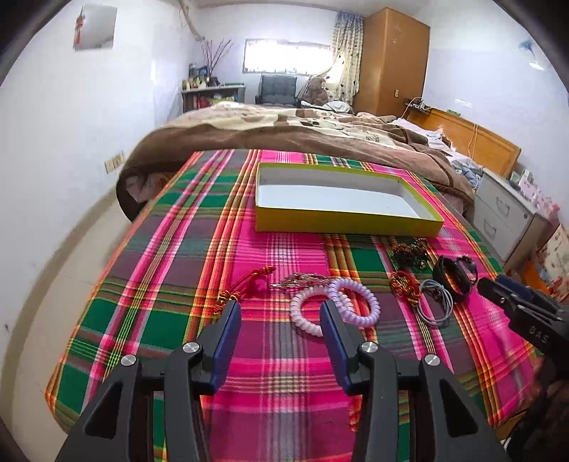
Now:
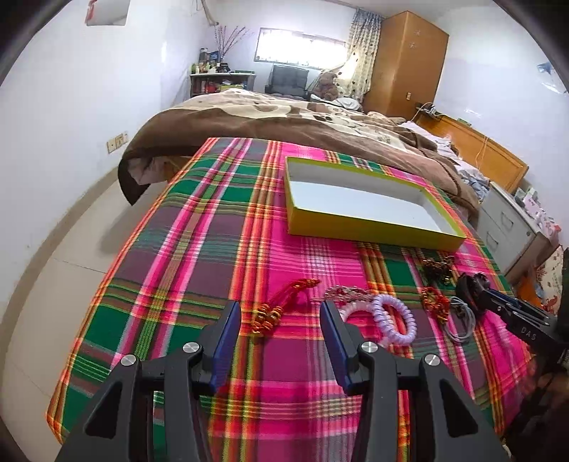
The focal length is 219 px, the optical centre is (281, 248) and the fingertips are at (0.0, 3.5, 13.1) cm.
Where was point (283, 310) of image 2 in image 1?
[242, 296]
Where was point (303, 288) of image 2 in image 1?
[260, 275]
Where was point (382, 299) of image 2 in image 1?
[339, 283]
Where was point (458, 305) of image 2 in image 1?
[434, 288]
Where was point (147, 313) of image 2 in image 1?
[131, 302]
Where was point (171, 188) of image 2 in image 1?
[157, 201]
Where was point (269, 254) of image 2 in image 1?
[236, 249]
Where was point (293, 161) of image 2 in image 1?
[267, 167]
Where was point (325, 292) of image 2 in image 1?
[284, 279]
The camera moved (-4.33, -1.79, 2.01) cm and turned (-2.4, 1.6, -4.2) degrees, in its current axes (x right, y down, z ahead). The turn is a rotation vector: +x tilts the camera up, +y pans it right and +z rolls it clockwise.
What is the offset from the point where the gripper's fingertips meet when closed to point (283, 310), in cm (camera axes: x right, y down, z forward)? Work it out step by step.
Match in image 1: (242, 296)
Lens distortion: small
Corrected for the turn = (242, 296) rotated by (2.4, -1.6, 4.2) degrees = (233, 284)
Parallax in x = 233 - 283 = -50 px
Pixels from centre = 233 - 281 = -48 px
Depth = (focal length · move right - pixels from centre · move ahead) / parallax = (219 · (-4.33) - (-48) · 2.01) / (-50) = (-948.27 - (-96.48)) / (-50) = -851.79 / (-50) = 17.0 cm
Right of the camera ≈ 0.1 cm
Down from the camera ≈ 5.0 cm
From the fingertips = (right, down, depth) - fingertips = (0.1, 5.0, 17.0) - (0.0, 3.5, 13.1) = (0.1, 1.5, 3.9) cm
Would closing now pinch that exact spot? no
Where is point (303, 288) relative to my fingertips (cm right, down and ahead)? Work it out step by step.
Match in image 1: (260, 275)
Lens distortion: small
Corrected for the turn = (260, 275) rotated by (2.4, -1.6, 4.2) degrees = (252, 264)
Parallax in x = 252 - 303 = -51 px
Pixels from centre = 252 - 281 = -29 px
Depth = (focal length · move right - pixels from centre · move ahead) / parallax = (219 · (-4.33) - (-29) · 2.01) / (-51) = (-948.27 - (-58.29)) / (-51) = -889.98 / (-51) = 17.5 cm
Right of the camera = (x - centre x) · depth / focal length = (303 - 281) · 17.5 / 219 = 1.8 cm
Down from the camera = (y - centre y) · depth / focal length = (288 - 248) · 17.5 / 219 = 3.2 cm
From the fingertips = (right, down, depth) - fingertips = (1.8, 3.2, 17.5) - (0.0, 3.5, 13.1) = (1.8, -0.3, 4.4) cm
Would closing now pinch that exact spot? no
